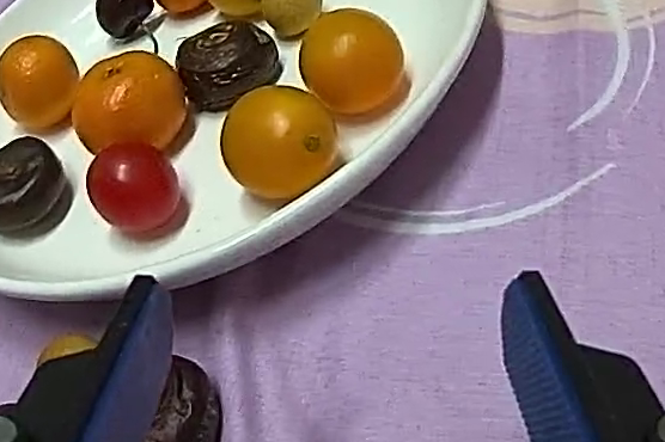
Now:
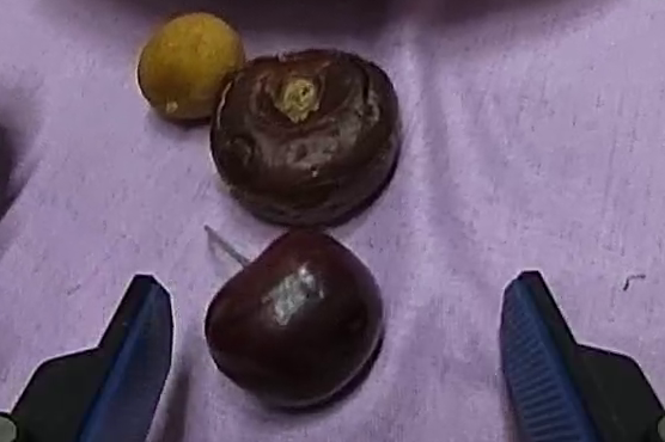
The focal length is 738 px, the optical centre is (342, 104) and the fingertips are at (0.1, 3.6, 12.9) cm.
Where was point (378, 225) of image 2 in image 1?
out of view
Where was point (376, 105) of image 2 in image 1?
[189, 400]
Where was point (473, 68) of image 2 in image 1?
[281, 339]
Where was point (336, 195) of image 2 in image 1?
out of view
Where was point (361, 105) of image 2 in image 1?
[178, 402]
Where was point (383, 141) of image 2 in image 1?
[198, 426]
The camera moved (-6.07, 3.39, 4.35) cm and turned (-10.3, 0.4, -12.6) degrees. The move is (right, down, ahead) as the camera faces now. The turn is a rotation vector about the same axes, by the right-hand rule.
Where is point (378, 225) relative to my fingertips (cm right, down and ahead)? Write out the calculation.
Match in image 1: out of view, so can't triangulate
Depth ≈ 14.7 cm
Right of the camera = (x − centre x) × depth / focal length = (378 − 342) × 14.7 / 738 = 0.7 cm
Down from the camera = (y − centre y) × depth / focal length = (225 − 104) × 14.7 / 738 = 2.4 cm
From the fingertips = (right, down, depth) − fingertips = (0.7, 2.4, 14.7) − (0.1, 3.6, 12.9) = (0.6, -1.2, 1.8) cm
Would the fingertips close on that exact spot? no
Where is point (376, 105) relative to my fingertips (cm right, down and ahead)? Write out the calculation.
Match in image 1: (189, 400)
Lens distortion: too large to triangulate
Depth ≈ 14.8 cm
Right of the camera = (x − centre x) × depth / focal length = (376 − 342) × 14.8 / 738 = 0.7 cm
Down from the camera = (y − centre y) × depth / focal length = (105 − 104) × 14.8 / 738 = 0.0 cm
From the fingertips = (right, down, depth) − fingertips = (0.7, 0.0, 14.8) − (0.1, 3.6, 12.9) = (0.6, -3.6, 1.9) cm
Would the fingertips close on that exact spot? no
